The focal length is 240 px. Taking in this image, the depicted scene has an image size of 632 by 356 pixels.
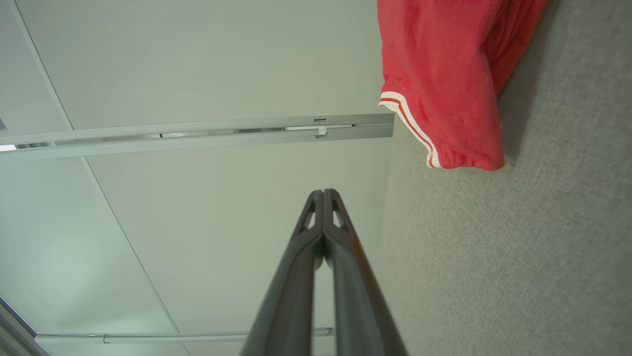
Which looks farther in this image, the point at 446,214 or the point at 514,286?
the point at 446,214

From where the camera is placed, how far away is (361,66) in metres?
0.54

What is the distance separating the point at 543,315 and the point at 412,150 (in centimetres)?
17.0

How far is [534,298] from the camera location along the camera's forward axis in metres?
0.12

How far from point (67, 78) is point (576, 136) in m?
0.80

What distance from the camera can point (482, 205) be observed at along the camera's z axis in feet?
0.52

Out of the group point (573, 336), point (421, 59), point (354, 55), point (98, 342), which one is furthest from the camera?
point (98, 342)

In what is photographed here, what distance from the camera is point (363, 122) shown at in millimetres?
594

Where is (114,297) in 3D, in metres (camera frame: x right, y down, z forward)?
(-0.682, 0.411, 0.787)

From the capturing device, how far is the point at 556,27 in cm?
10.6

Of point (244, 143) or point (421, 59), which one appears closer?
point (421, 59)

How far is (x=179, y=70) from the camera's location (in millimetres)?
512

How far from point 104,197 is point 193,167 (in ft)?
0.88

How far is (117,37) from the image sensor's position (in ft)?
1.57

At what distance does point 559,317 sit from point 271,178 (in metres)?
0.57

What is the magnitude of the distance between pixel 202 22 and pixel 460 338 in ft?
2.06

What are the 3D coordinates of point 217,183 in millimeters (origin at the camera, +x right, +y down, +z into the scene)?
(-256, 20, 624)

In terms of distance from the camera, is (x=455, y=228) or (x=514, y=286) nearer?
(x=514, y=286)

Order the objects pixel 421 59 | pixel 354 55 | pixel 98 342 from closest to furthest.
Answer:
pixel 421 59, pixel 354 55, pixel 98 342

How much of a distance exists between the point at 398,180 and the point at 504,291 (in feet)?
0.55

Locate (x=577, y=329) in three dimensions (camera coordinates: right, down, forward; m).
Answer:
(0.121, 0.071, 0.103)

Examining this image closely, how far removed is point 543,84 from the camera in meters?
0.12

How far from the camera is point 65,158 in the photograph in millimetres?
578
